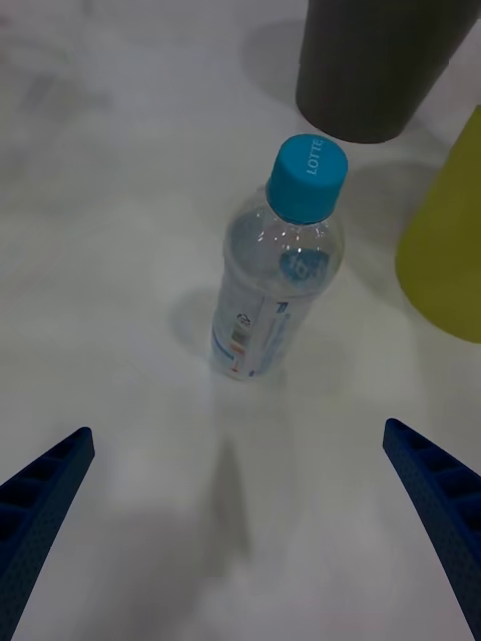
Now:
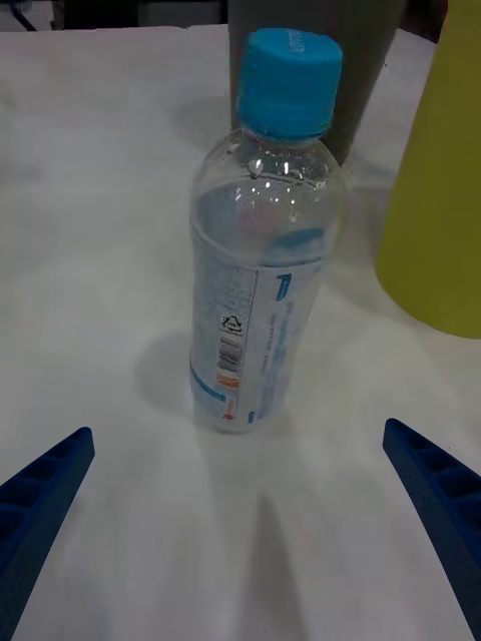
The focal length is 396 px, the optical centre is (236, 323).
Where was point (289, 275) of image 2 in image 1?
[286, 303]
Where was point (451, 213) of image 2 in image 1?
[464, 233]
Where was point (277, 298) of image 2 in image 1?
[277, 312]
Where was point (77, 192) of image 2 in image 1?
[141, 130]
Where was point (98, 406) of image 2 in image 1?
[139, 339]
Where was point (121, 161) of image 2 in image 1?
[185, 98]
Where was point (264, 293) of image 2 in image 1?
[268, 308]
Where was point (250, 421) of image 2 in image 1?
[250, 375]
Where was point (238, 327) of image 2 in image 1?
[248, 322]
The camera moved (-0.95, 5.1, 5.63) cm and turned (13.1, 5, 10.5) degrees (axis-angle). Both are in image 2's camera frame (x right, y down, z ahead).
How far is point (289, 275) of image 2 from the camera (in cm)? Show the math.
Same point in image 1: (286, 303)
Lens distortion: small
Without the rotation = (286, 303) rotated by (-13.1, -5, -10.5) degrees = (255, 388)
Shift in y = 388 - 275 = 113 px
Pixels from centre = 388 - 323 = 65 px
Depth = (focal length * move down - pixels from centre * move ahead) / shift = (396 * 5.1 - 65 * 5.63) / 113 = (2019.6 - 365.95) / 113 = 1653.65 / 113 = 14.6 cm
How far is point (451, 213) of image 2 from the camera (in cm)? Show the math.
Same point in image 1: (464, 233)
Lens distortion: small
Without the rotation = (464, 233) rotated by (-13.1, -5, -10.5) degrees = (403, 293)
Shift in y = 293 - 213 = 80 px
Pixels from centre = 293 - 323 = -30 px
Depth = (focal length * move down - pixels from centre * move ahead) / shift = (396 * 5.1 - (-30) * 5.63) / 80 = (2019.6 - (-168.9)) / 80 = 2188.5 / 80 = 27.4 cm
